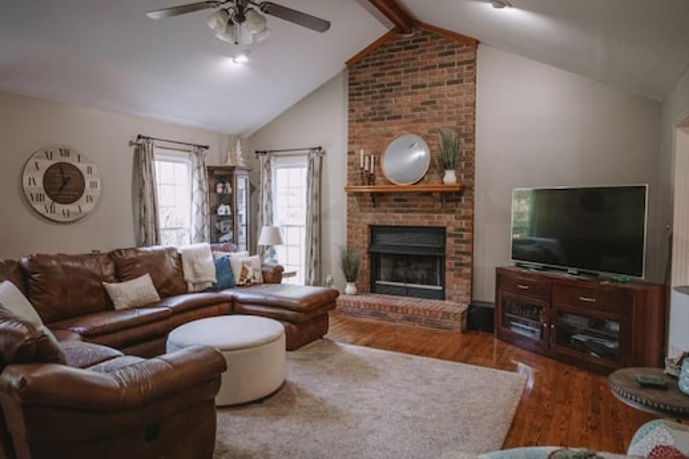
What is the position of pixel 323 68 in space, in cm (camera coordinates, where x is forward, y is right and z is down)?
(593, -29, -219)

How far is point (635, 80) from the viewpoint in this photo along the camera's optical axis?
162 inches

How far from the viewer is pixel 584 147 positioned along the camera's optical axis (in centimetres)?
480

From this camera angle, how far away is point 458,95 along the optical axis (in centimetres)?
543

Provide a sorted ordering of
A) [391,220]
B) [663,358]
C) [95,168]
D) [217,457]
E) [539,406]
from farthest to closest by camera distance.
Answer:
1. [391,220]
2. [95,168]
3. [663,358]
4. [539,406]
5. [217,457]

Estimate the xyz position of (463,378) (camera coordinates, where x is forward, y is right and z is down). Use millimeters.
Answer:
(3634, 959, 1206)

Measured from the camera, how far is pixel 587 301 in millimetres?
3993

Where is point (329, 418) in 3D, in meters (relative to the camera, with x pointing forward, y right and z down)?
(2.88, -0.10, 1.23)

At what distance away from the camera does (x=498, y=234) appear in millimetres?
5357

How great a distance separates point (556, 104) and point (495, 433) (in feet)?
12.0

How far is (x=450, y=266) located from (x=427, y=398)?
2487 millimetres

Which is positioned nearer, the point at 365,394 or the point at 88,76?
the point at 365,394

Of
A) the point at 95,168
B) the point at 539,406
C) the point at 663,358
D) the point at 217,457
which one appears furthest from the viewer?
the point at 95,168

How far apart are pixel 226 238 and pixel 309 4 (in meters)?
3.39

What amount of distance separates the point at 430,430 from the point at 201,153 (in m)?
4.77

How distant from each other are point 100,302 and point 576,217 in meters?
4.50

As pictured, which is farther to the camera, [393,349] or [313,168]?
[313,168]

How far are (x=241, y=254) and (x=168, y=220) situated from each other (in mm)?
1307

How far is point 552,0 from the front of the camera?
3.13 m

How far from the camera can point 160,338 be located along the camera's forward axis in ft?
12.6

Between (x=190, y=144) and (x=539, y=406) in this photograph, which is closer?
(x=539, y=406)

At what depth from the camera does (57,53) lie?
3.84 meters

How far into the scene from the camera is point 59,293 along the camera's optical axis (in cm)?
365
